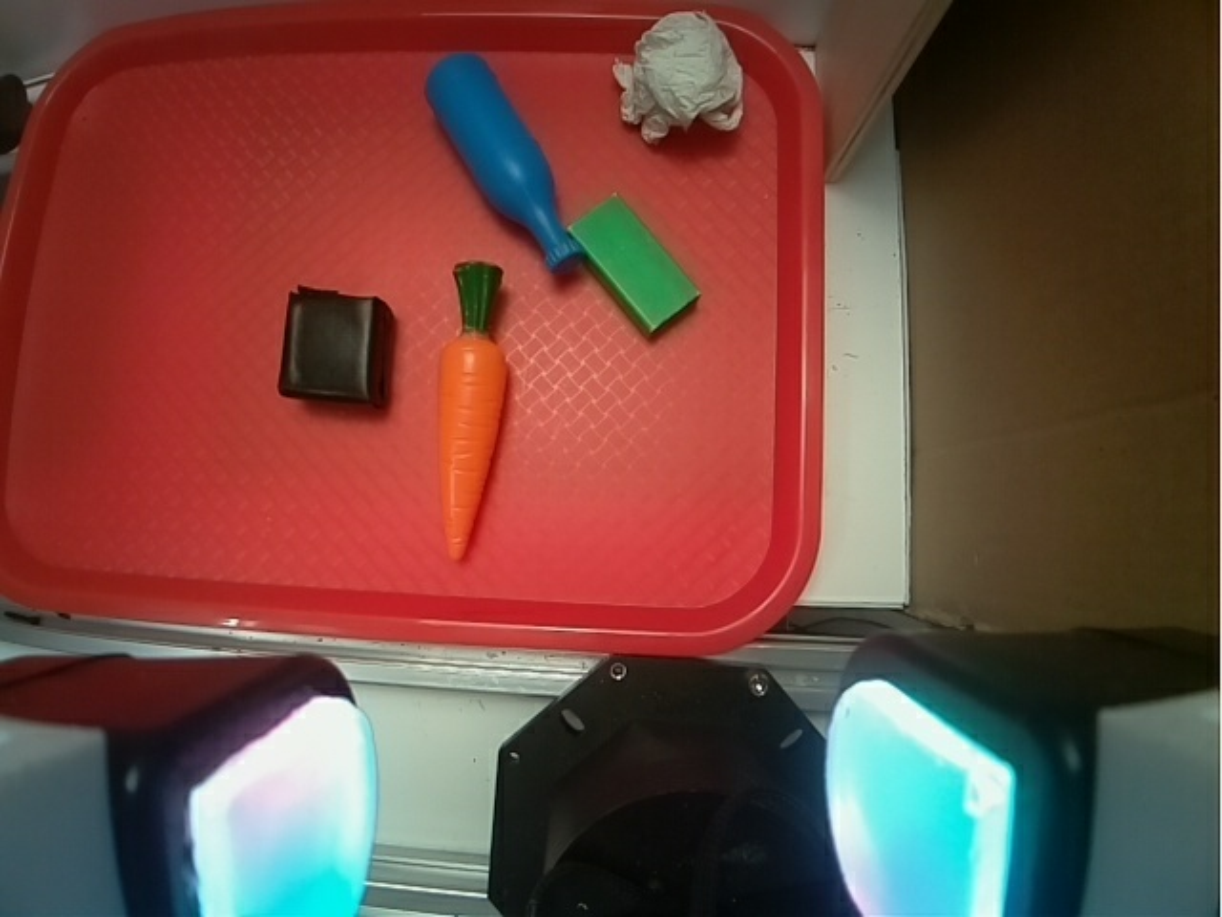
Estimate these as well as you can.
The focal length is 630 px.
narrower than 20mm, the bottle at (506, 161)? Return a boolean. false
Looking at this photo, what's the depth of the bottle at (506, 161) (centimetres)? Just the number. 27.7
